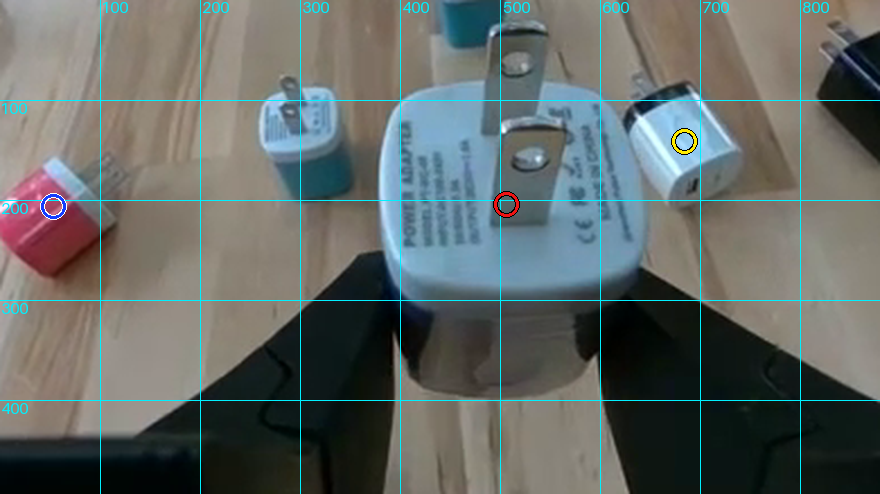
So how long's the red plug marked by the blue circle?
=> approx. 5.3 centimeters
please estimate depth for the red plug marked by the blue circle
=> approx. 27.1 centimeters
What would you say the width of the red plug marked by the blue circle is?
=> approx. 3.4 centimeters
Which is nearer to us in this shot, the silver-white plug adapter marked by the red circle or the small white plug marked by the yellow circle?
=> the silver-white plug adapter
